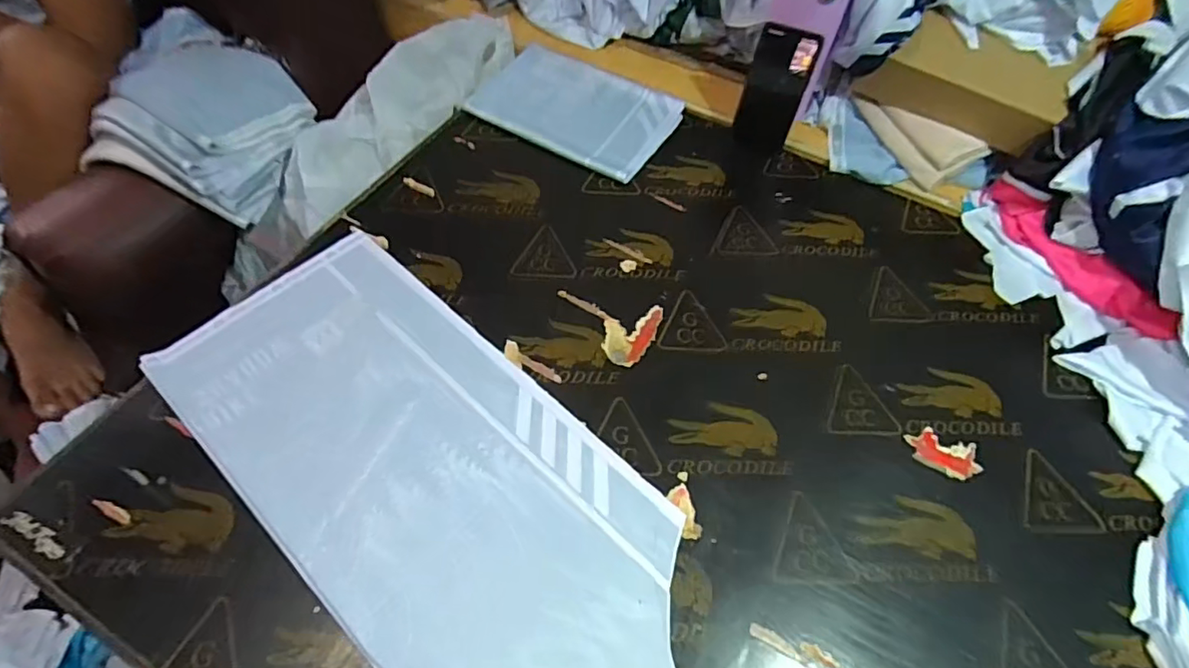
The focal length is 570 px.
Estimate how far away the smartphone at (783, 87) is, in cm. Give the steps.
Edge pixels: (795, 29), (754, 149)
Real size parallel to the image plane: about 17.0 cm
Apparent size = sqrt((795 - 754)^2 + (149 - 29)^2) = 127 px
Depth = focal length * real size / apparent size = 570 * 17.0 / 127 = 76.3 cm
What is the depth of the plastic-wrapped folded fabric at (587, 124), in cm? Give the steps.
Edge pixels: (494, 74), (660, 146)
Real size parallel to the image plane: about 26.8 cm
Apparent size = sqrt((660 - 494)^2 + (146 - 74)^2) = 181 px
Depth = focal length * real size / apparent size = 570 * 26.8 / 181 = 84.4 cm
